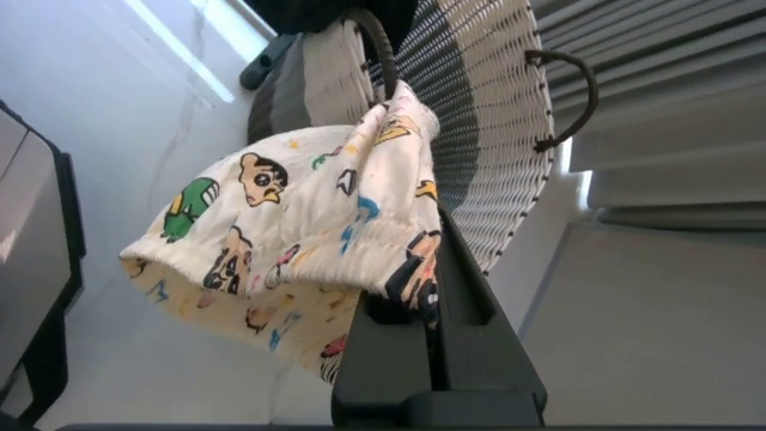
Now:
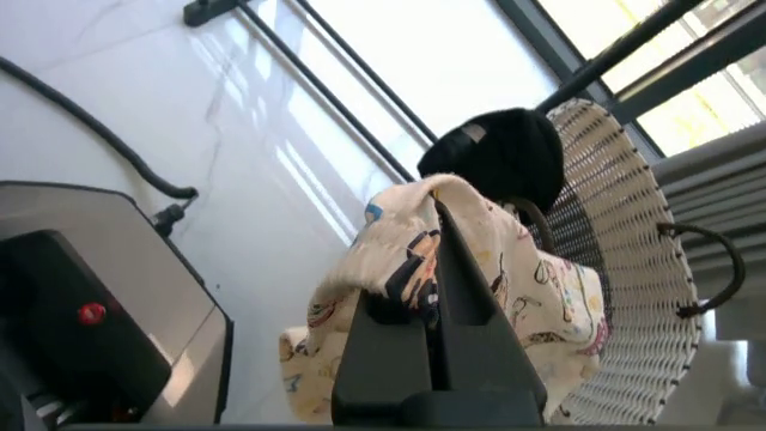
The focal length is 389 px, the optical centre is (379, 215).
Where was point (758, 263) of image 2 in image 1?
[612, 97]
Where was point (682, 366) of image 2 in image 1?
[532, 199]
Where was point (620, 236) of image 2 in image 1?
[490, 69]
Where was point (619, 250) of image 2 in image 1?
[488, 86]
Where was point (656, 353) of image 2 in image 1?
[511, 189]
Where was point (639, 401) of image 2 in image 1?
[492, 236]
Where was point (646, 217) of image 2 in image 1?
[516, 45]
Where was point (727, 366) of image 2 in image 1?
[573, 195]
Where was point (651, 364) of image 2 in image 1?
[506, 200]
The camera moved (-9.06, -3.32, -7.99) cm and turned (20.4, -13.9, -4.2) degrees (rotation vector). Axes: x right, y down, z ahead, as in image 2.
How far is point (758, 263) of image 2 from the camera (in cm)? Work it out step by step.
Same point in image 1: (612, 97)
Lens distortion: small
With the camera's turn undone = (612, 97) rotated by (-20.4, 13.9, 4.2) degrees = (756, 254)
Shift in y = 254 - 263 = -9 px, too small to triangulate
Depth ≈ 91.6 cm
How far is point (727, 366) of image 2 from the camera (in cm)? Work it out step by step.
Same point in image 1: (573, 195)
Lens distortion: small
With the camera's turn undone = (573, 195) rotated by (-20.4, 13.9, 4.2) degrees = (724, 370)
Shift in y = 370 - 366 = 4 px, too small to triangulate
Depth ≈ 110.2 cm
